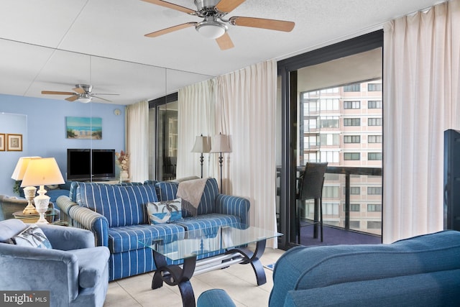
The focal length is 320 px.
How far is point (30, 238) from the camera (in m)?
2.336
